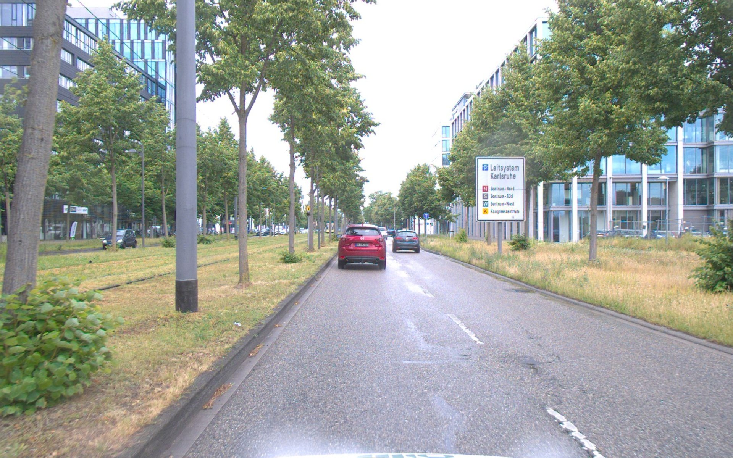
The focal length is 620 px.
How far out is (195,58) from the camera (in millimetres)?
9704

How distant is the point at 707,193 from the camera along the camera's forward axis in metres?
71.8

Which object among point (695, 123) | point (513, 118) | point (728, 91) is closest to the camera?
point (728, 91)

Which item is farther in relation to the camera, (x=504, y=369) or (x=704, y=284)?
(x=704, y=284)

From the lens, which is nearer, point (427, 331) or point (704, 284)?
point (427, 331)

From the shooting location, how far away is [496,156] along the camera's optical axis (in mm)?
30080

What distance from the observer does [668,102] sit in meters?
15.4

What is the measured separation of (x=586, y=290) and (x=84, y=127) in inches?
1098

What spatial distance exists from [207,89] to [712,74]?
40.1 feet

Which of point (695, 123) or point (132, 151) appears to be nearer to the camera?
point (695, 123)

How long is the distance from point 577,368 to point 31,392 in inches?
212

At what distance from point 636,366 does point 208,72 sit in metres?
9.56

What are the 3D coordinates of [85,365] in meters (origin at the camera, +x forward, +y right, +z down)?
(4.90, -2.28, 1.06)

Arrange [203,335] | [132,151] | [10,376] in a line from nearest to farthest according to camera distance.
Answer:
[10,376], [203,335], [132,151]

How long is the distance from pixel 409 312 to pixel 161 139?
118 feet

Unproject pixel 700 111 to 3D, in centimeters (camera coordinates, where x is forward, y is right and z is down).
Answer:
(1597, 850, -281)

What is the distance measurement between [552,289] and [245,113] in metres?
8.73

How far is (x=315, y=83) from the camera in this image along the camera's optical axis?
15.8 m

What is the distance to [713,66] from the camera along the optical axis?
592 inches

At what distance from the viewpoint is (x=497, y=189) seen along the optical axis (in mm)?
29977

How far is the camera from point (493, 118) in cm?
3571

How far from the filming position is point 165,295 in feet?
44.5

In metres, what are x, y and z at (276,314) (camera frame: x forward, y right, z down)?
(9.92, -1.55, 1.37)
